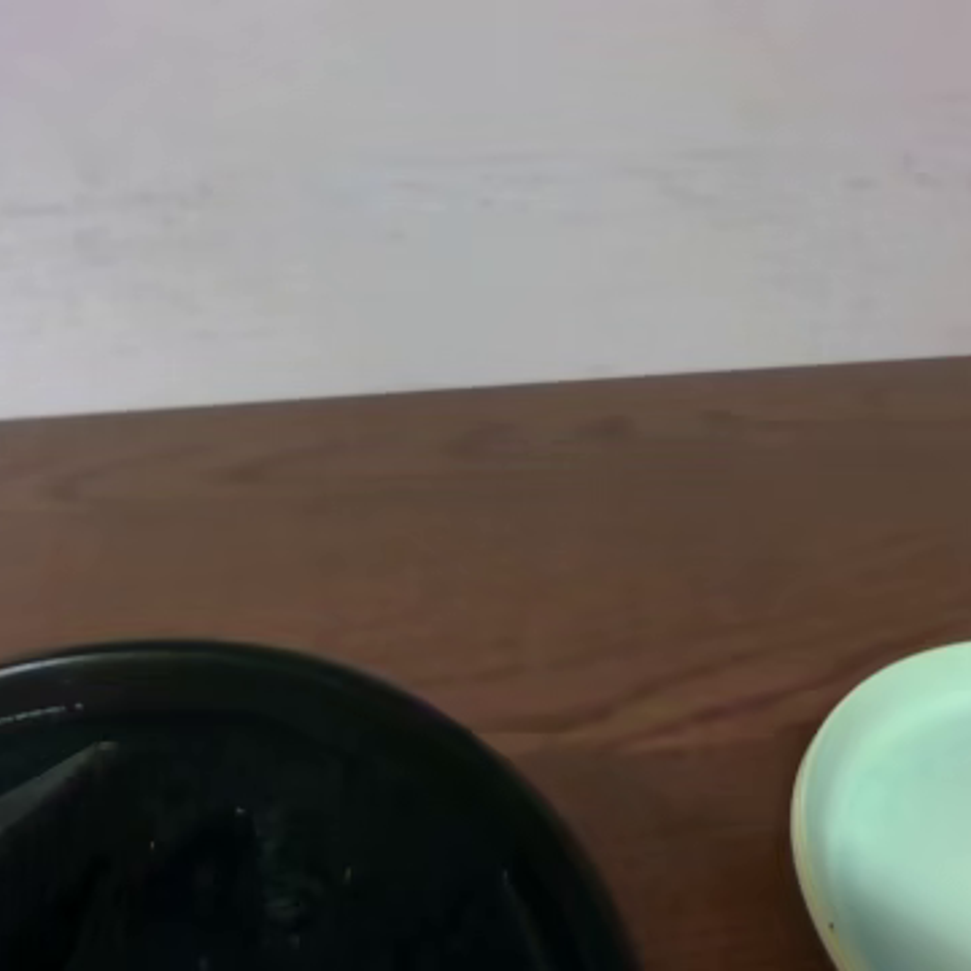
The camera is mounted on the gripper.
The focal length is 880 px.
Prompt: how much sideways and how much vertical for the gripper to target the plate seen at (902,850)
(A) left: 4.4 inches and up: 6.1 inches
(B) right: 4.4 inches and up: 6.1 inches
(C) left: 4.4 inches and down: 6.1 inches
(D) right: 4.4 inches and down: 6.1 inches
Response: D

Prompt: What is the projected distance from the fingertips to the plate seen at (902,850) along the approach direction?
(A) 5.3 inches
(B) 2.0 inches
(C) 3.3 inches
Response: A

